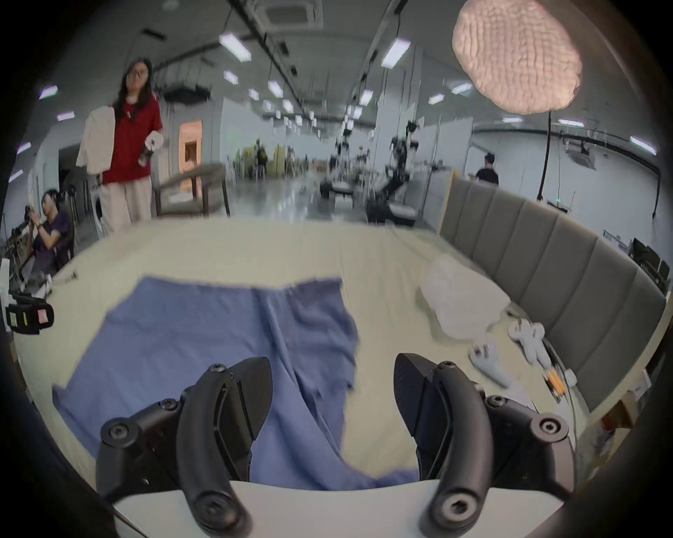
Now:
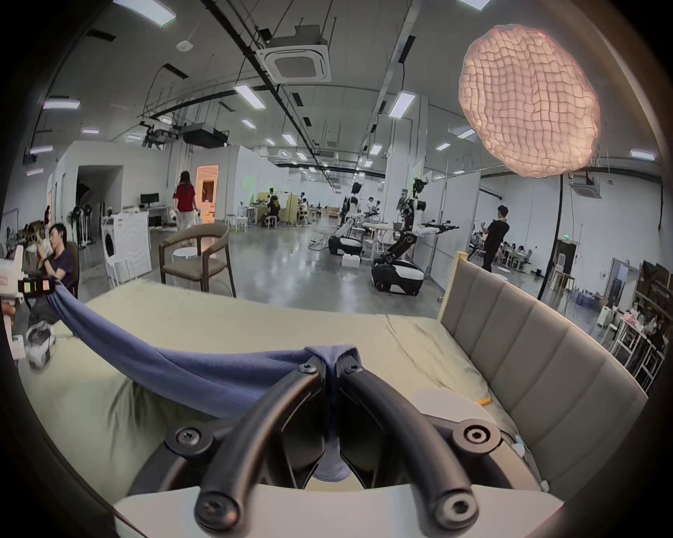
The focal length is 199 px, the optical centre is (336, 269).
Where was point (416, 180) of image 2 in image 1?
[409, 122]
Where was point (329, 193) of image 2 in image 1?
[316, 145]
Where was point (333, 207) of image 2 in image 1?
[321, 159]
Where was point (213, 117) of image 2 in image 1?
[195, 74]
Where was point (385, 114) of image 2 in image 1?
[377, 63]
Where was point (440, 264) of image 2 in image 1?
[431, 207]
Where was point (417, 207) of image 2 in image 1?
[411, 145]
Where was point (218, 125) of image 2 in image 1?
[200, 80]
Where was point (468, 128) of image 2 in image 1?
[462, 80]
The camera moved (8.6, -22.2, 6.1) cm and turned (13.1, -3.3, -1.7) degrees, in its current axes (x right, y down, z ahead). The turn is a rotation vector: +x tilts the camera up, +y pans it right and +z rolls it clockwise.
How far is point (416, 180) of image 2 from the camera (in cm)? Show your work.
In image 1: (409, 122)
Lens distortion: too large to triangulate
Depth by eye ≈ 228.6 cm
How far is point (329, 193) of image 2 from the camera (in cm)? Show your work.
In image 1: (316, 145)
Lens distortion: too large to triangulate
Depth by eye ≈ 711.4 cm
